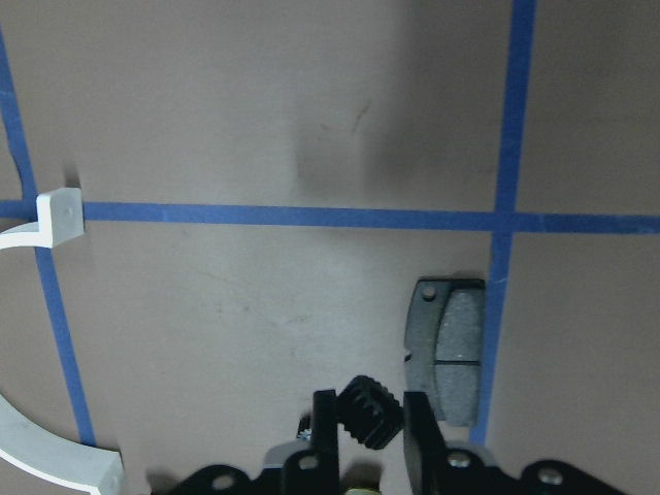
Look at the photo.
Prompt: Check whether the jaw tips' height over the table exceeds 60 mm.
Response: yes

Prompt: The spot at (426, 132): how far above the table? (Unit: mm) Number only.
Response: 0

